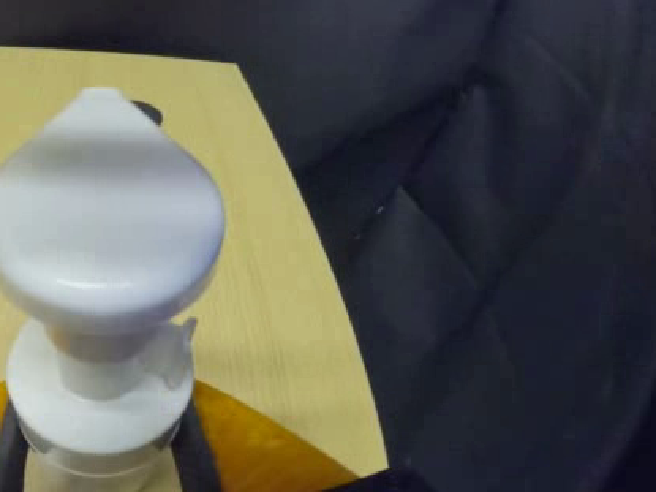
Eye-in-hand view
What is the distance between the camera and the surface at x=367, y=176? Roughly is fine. 88cm.
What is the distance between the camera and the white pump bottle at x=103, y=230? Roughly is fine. 6cm.
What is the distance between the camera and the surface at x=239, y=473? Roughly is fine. 10cm.
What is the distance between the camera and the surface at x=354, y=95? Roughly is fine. 72cm.
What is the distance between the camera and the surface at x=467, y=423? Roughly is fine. 86cm.
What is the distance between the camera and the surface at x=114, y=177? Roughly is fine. 7cm.
